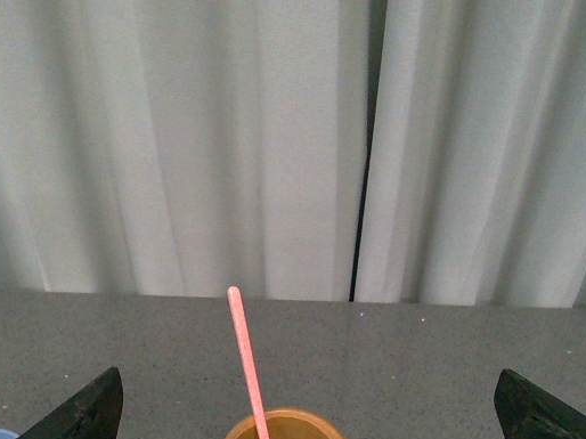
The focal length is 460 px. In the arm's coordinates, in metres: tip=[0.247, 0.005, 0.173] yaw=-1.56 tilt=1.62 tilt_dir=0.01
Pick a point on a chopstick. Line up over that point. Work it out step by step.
Chopstick: pixel (253, 399)
Spot straight below the gripper: below the image
Offset right in the image: about -0.018 m
Offset up in the image: about 0.148 m
Image right, in the arm's axes = (cos(yaw), sin(yaw)) = (cos(-1.56), sin(-1.56)) = (0.011, -1.000)
Image up, in the arm's axes = (-sin(yaw), cos(yaw)) = (1.000, 0.011)
Move = offset right * image right + offset up * image up = -0.018 * (0.011, -1.000) + 0.148 * (1.000, 0.011) = (0.148, 0.020) m
Target = tip + move = (0.247, 0.005) + (0.148, 0.020) = (0.395, 0.025) m
Length of the move = sqrt(0.148^2 + 0.020^2) = 0.149 m
Already lined up (within 0.02 m)? 0.149 >= 0.02, so no
